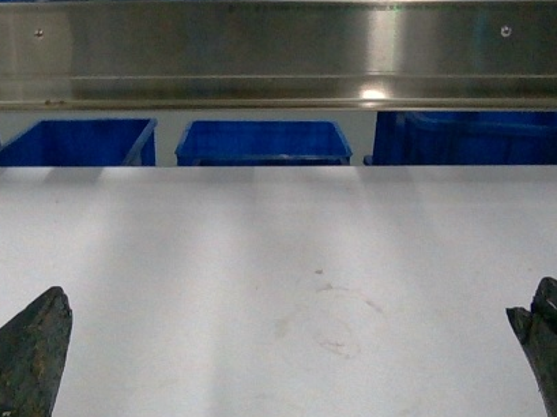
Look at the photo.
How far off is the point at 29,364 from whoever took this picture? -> 8.1 cm
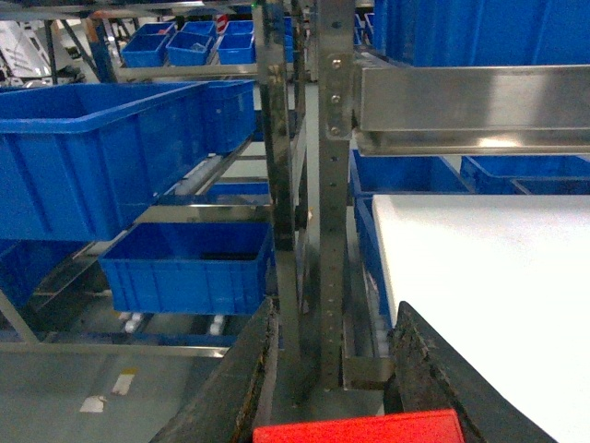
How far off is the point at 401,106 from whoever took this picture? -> 42.6 cm
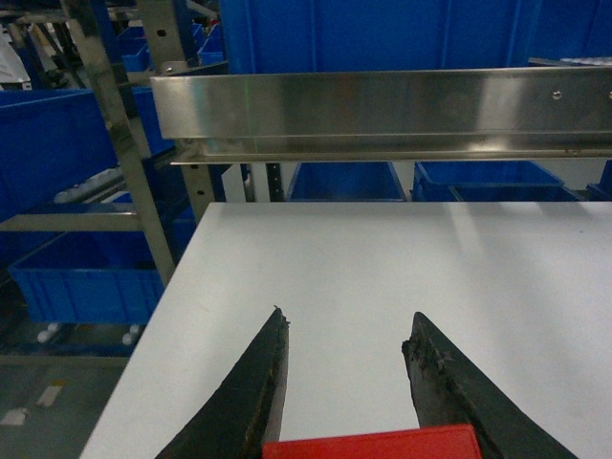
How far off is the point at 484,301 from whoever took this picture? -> 38.4 cm
